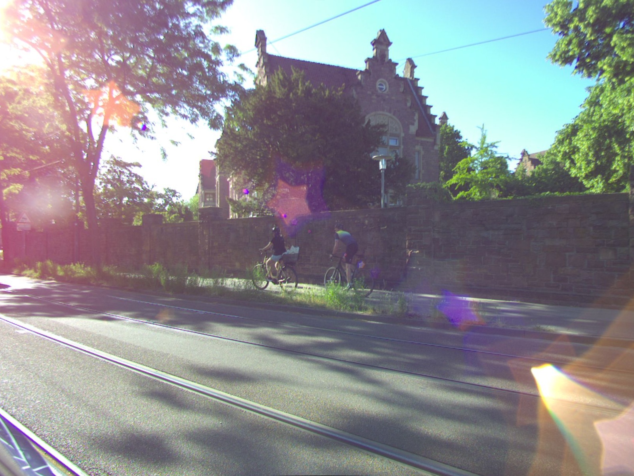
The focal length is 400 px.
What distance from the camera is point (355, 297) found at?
27.6ft

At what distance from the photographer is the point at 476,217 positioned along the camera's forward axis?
9.55 meters

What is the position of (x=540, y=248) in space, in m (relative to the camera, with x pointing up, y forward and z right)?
(-0.21, 8.73, 4.98)

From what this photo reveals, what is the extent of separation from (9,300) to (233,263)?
6.84 meters

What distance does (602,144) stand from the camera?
578 inches

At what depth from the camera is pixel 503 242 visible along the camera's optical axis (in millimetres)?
9158

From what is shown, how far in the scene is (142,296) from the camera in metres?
12.1

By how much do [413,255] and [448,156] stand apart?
193 feet

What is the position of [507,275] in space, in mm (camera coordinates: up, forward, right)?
(-829, 9092, 4402)

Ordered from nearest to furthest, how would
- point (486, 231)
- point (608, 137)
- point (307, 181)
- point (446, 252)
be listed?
point (486, 231), point (446, 252), point (608, 137), point (307, 181)

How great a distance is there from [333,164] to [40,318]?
11952 millimetres

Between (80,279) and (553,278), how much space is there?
16.0 meters

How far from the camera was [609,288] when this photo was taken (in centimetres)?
789

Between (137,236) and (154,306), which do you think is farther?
(137,236)

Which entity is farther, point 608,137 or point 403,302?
point 608,137

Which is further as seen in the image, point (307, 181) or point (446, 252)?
point (307, 181)

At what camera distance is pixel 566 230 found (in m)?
8.34

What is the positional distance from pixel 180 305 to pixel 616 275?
9.81 metres

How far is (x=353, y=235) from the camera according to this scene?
10.0 metres

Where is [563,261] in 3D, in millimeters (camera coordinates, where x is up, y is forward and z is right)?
(-483, 8408, 5286)

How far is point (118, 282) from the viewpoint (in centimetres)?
1402

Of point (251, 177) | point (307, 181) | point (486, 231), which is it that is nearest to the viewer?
point (486, 231)

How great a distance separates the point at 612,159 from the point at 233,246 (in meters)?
15.4
